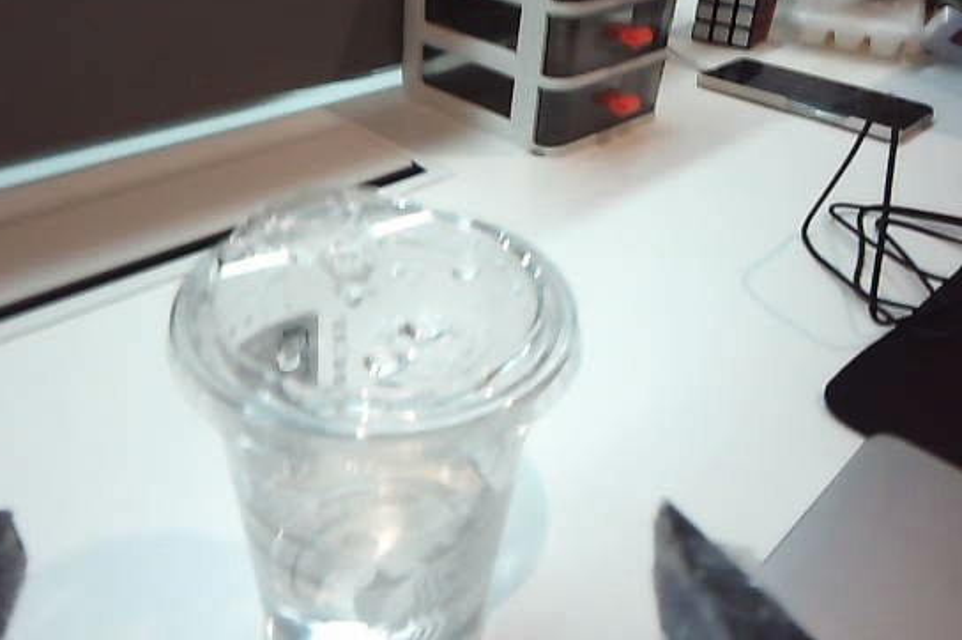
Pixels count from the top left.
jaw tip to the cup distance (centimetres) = 8.1
